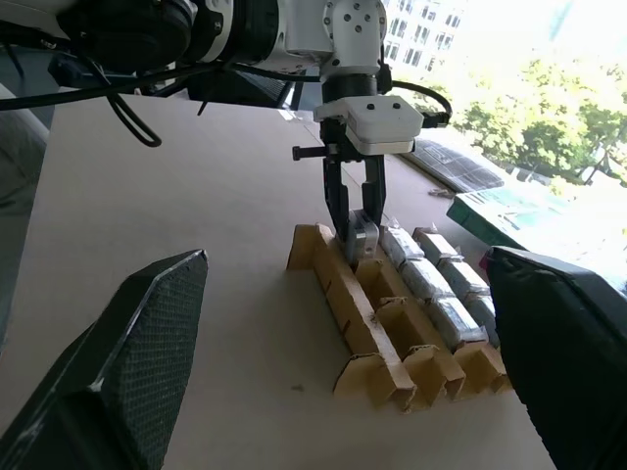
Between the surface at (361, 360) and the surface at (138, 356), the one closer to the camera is the surface at (138, 356).
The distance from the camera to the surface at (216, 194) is 17 inches.
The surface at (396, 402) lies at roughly 11 inches from the camera.
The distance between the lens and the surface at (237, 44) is 11 inches.
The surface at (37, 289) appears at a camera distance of 11 inches.
